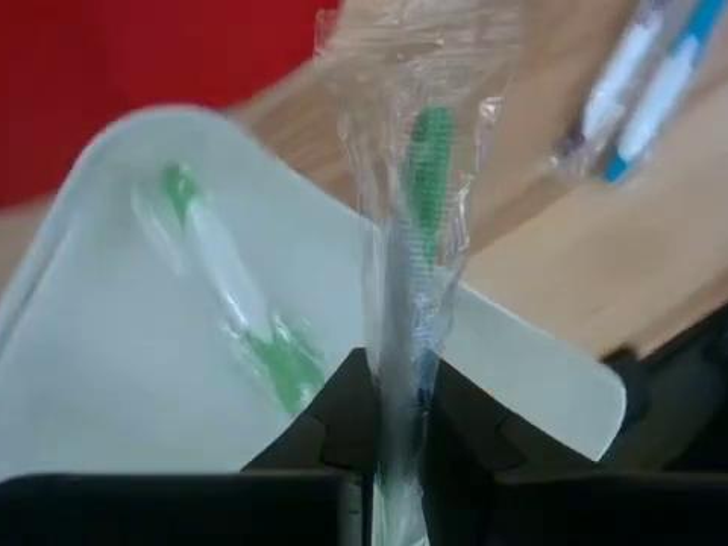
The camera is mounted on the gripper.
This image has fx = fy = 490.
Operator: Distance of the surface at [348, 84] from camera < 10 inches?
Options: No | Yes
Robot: Yes
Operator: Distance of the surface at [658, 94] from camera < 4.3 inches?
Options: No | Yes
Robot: No
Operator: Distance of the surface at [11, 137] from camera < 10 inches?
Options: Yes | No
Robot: Yes
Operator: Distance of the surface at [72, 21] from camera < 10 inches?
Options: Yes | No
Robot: Yes
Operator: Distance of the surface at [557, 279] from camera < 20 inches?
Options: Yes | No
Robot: Yes
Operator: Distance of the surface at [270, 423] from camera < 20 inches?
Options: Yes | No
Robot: Yes
